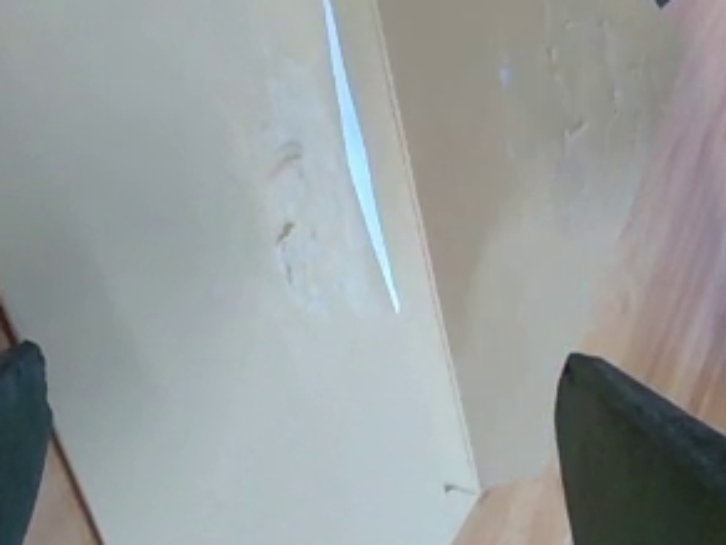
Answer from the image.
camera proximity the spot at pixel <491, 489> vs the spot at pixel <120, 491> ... the spot at pixel <120, 491>
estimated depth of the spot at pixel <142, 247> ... 170 mm
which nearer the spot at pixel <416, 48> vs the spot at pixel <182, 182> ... the spot at pixel <182, 182>
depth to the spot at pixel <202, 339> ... 185 mm
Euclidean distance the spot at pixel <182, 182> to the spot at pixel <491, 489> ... 156 mm
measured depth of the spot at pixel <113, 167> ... 163 mm
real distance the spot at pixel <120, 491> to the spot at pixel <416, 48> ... 112 mm
